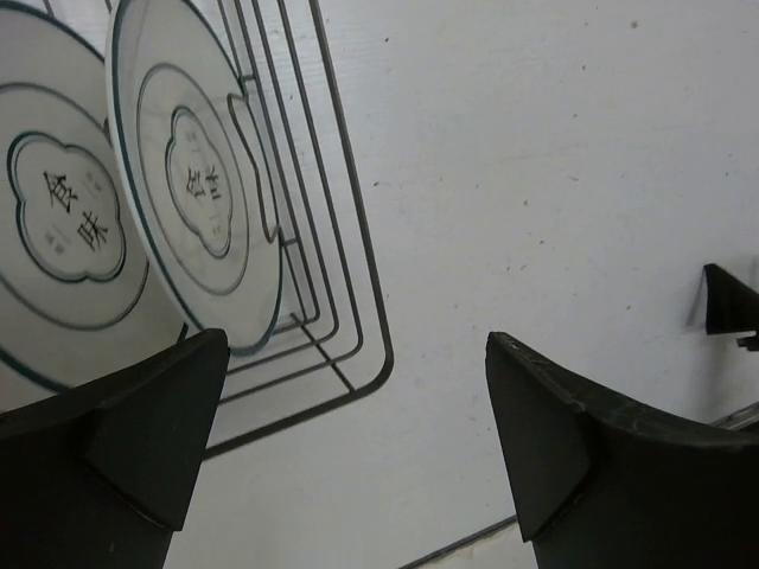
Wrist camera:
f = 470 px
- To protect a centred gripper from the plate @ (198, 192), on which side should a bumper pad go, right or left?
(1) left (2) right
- (1)
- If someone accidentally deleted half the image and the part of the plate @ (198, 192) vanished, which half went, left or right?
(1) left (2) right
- (1)
